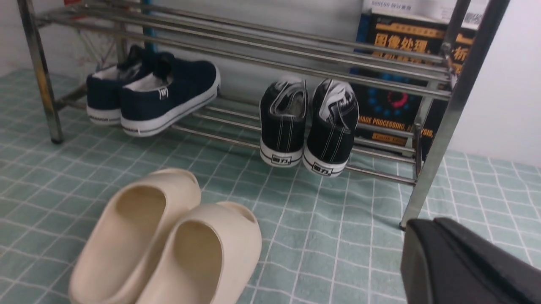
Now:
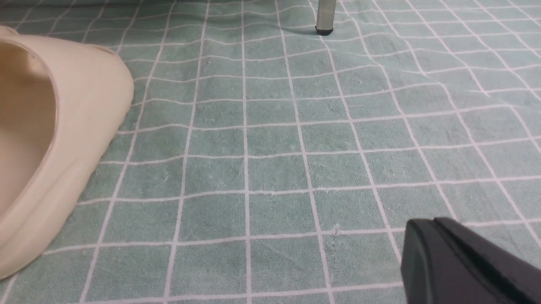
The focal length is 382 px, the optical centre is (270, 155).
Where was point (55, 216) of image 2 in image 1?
out of view
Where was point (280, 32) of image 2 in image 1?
[371, 221]
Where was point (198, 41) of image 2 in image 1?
[309, 212]
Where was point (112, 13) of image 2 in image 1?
[254, 167]
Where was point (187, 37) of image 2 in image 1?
[302, 206]
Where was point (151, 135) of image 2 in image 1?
[266, 294]
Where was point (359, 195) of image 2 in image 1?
out of view
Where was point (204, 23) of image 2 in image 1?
[317, 195]
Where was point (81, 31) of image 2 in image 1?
[232, 180]
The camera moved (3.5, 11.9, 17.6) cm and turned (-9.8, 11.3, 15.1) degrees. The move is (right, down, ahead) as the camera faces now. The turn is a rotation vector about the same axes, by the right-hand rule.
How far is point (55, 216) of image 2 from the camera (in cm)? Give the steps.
Same point in image 1: out of view, so can't triangulate
Estimated depth ≈ 25.8 cm
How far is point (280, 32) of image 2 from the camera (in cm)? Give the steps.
Same point in image 1: (371, 221)
Lens distortion: small
Without the rotation = (371, 221) rotated by (9.8, -11.3, -15.1) degrees = (298, 137)
Disparity in y = 137 − 32 = 105 px
Pixels from centre = 137 − 155 = -18 px
Depth = (focal length × move down − pixels from centre × move ahead) ÷ disparity = (382 × 11.9 − (-18) × 17.6) ÷ 105 = (4545.8 − (-316.8)) ÷ 105 = 4862.6 ÷ 105 = 46.3 cm
